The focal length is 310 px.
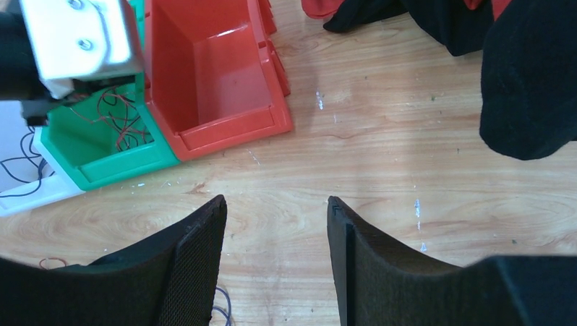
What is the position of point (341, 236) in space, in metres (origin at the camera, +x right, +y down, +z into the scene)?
(0.019, 0.026, 0.110)

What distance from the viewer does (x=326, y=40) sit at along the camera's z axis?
340 millimetres

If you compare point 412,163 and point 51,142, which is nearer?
point 412,163

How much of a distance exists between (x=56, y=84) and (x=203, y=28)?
0.232 m

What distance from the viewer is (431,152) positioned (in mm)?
270

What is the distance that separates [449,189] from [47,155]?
0.381 m

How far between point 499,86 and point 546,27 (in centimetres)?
2.5

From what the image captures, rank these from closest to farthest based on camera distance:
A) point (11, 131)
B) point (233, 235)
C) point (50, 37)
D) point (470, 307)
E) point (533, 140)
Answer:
point (470, 307)
point (533, 140)
point (50, 37)
point (233, 235)
point (11, 131)

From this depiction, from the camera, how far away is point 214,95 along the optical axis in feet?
1.172

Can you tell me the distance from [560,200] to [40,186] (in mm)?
486

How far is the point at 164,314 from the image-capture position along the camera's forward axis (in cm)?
7.6

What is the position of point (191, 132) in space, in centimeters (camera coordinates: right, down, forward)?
(-9.2, -2.9, 29.6)

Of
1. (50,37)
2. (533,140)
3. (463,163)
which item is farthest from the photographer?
(463,163)

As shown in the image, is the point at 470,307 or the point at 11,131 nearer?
the point at 470,307

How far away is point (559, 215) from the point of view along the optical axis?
230mm

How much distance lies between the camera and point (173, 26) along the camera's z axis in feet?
1.160

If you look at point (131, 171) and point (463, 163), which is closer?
point (463, 163)

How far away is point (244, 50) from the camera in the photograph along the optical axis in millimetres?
365

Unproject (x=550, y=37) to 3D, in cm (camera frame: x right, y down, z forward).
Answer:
(9.4, -4.5, 11.0)

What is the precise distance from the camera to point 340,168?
0.951 feet

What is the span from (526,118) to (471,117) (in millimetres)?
175

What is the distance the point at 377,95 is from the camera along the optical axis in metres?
0.302

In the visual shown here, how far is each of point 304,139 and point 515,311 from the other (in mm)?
281
